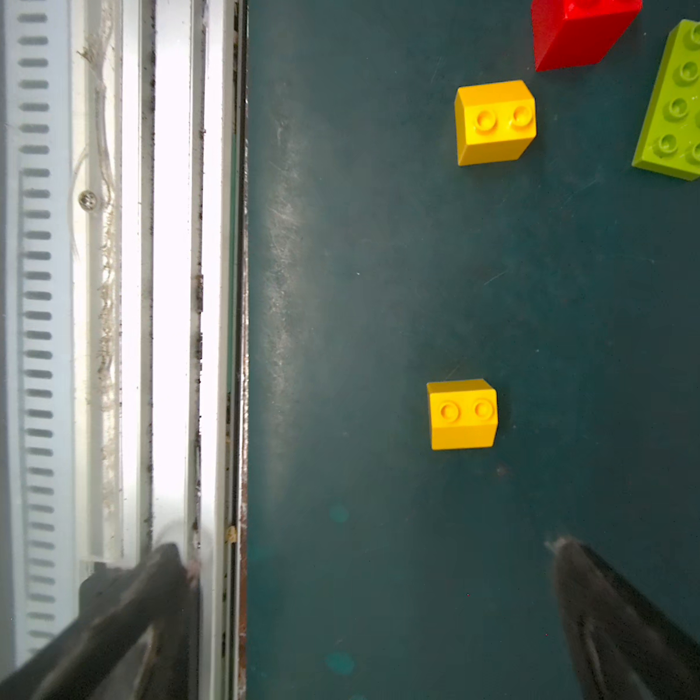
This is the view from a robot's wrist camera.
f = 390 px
Determine whether the green brick at pixel (696, 76) is within 40 cm of the end-effector fingertips. Reply YES or NO.
YES
The gripper tips — how far from the yellow brick at pixel (463, 402)? Reply in plain English.
Distance from the claw tips to the yellow brick at pixel (463, 402) is estimated at 11.3 cm.
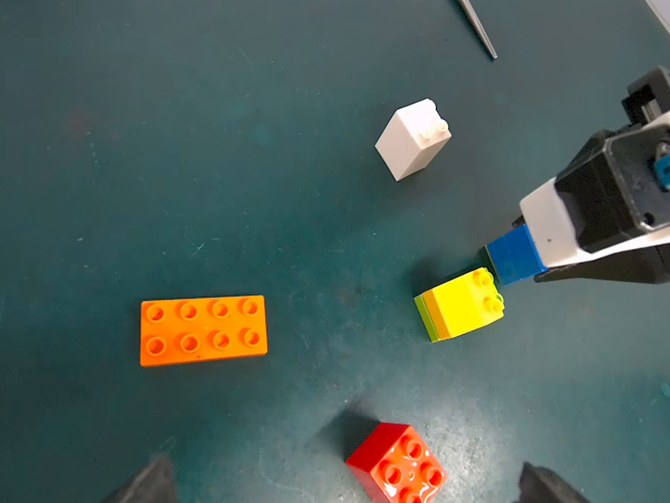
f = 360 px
Determine whether the orange brick at pixel (202, 327) is within 5.8 cm of the end-effector fingertips. Reply YES or NO.
NO
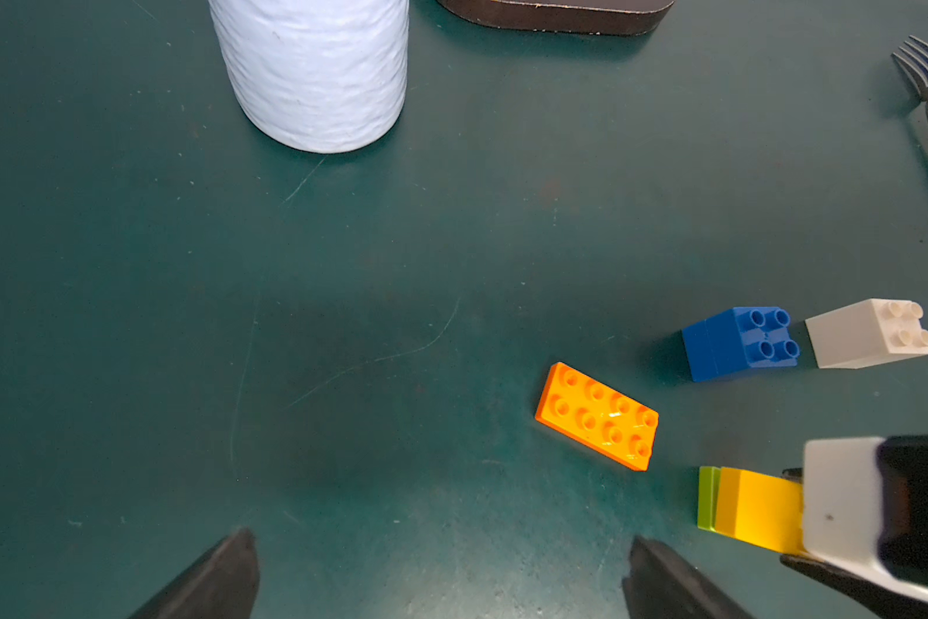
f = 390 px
Determine whether the orange plate at pixel (583, 408) is within 6.2 cm of the end-effector fingertips. Reply YES or NO.
NO
